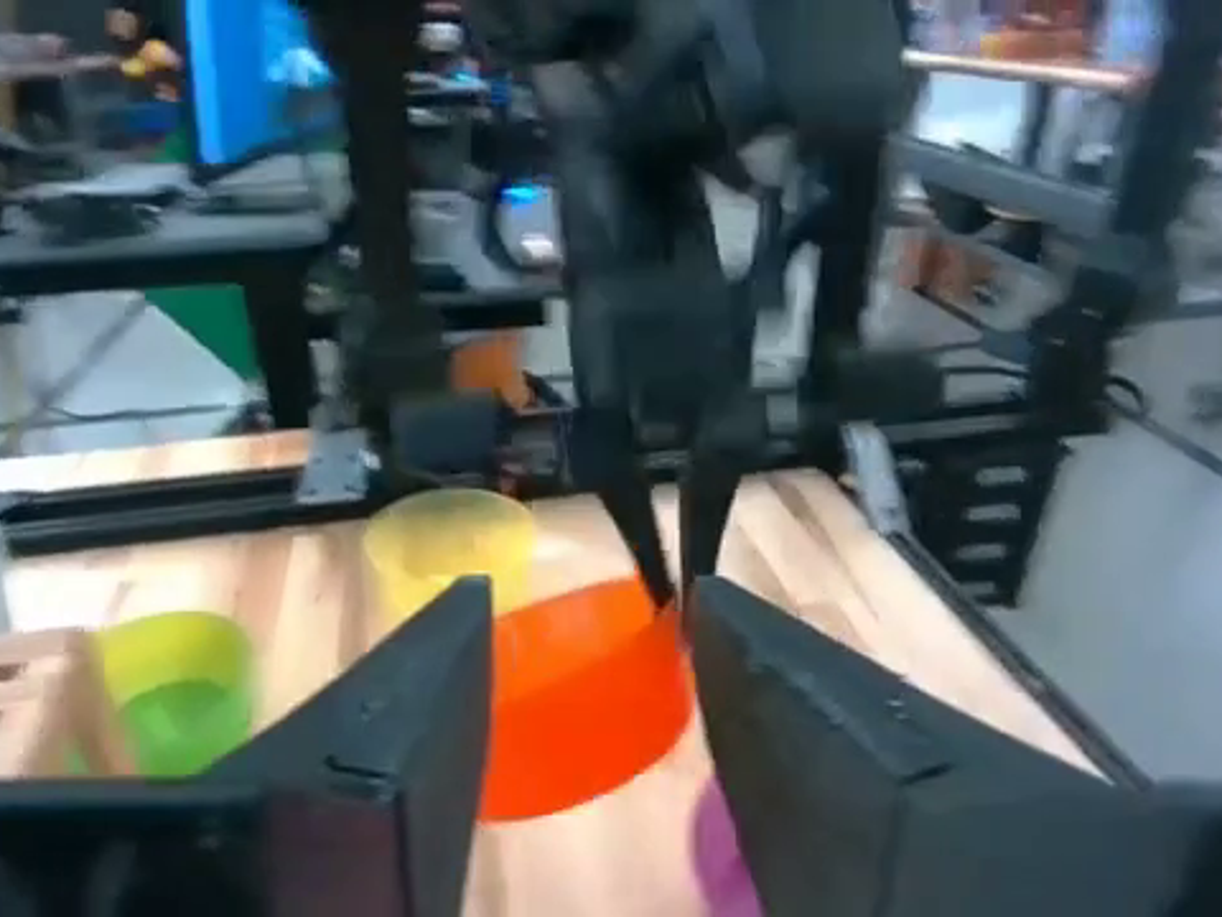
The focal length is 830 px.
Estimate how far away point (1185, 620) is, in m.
1.73
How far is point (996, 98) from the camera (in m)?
2.87
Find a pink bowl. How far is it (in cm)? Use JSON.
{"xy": [719, 864], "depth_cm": 36.9}
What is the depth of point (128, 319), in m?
3.67
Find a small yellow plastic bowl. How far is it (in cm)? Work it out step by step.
Position in the image: (446, 536)
Opposite edges: (369, 563), (533, 543)
Apparent span = √((533 - 369)² + (563 - 543)²) = 165 px
True span ≈ 11.9 cm
Distance from the camera = focal length × true span / apparent span = 830 × 11.9 / 165 = 59.9 cm
